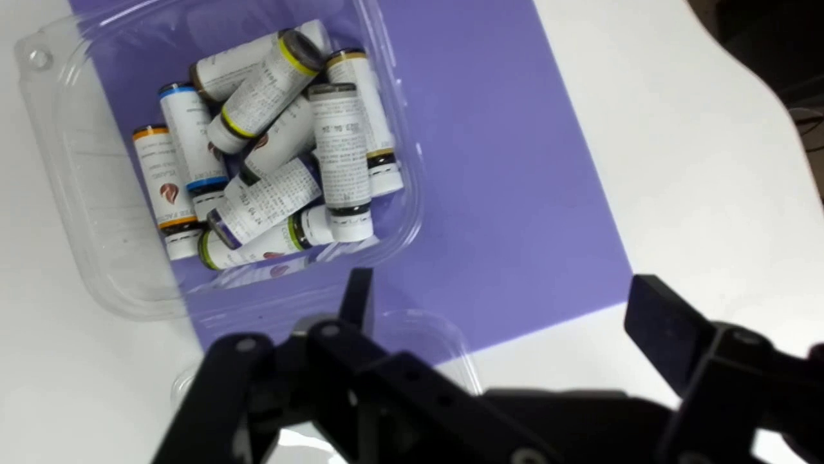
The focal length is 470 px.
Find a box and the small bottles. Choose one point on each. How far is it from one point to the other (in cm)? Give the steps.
Box: pixel (107, 219), depth ≈ 30.7 cm
Small bottles: pixel (341, 155), depth ≈ 23.7 cm
Difference in the image plane ≈ 16.6 cm
Depth difference = 30.7 − 23.7 = 7.0 cm
Distance = √(difference in the image plane² + depth difference²) = √(16.6² + 7.0²) = 18.0 cm
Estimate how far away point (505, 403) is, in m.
0.093
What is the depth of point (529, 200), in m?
0.268
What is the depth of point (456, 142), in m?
0.271
